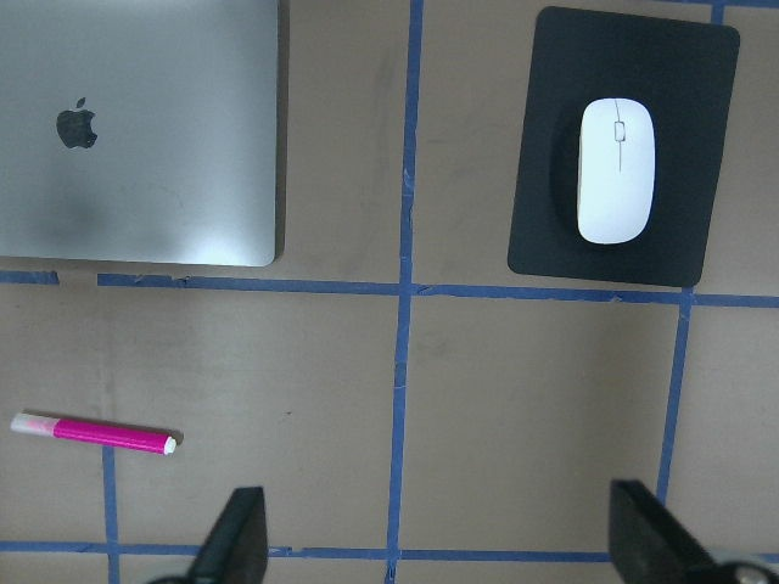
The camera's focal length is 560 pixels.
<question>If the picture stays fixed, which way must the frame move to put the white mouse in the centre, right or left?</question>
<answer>right</answer>
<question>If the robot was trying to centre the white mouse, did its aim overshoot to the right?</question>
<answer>no</answer>
